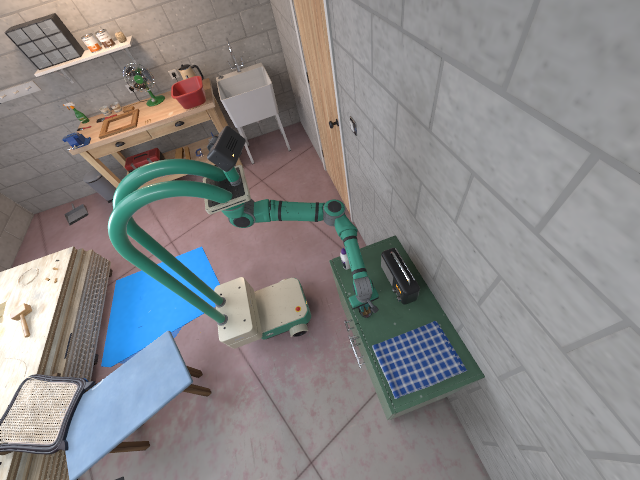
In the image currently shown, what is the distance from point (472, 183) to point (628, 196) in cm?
36.7

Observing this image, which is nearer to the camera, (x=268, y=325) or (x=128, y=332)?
(x=268, y=325)

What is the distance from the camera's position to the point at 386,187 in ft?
4.865

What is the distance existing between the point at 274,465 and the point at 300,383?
0.485 m

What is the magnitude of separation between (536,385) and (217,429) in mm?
1946

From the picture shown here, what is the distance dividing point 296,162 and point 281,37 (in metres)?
1.298

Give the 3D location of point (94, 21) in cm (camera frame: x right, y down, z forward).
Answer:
(-207.8, -201.3, 253.9)

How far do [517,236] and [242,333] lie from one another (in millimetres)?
1652

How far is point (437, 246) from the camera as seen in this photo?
114.6 cm

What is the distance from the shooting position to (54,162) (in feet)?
10.913

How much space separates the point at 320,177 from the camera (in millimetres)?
3182

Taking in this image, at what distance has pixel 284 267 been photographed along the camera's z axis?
2570mm

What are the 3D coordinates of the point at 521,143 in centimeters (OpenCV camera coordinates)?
(43.1, -20.6, 58.9)

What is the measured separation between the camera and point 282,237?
2776mm

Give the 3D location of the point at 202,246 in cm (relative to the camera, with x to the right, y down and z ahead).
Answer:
(-123.3, 6.8, 289.1)

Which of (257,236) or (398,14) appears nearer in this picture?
(398,14)

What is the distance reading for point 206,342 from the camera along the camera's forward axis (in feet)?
7.494

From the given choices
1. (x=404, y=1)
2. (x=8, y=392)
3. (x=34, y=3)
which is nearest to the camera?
(x=404, y=1)

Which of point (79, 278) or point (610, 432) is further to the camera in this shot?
point (79, 278)

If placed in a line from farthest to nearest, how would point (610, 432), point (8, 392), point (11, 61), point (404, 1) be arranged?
1. point (11, 61)
2. point (8, 392)
3. point (404, 1)
4. point (610, 432)

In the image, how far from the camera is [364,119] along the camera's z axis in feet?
4.710

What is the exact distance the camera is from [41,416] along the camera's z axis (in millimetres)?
1655

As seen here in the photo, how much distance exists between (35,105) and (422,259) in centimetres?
406.2
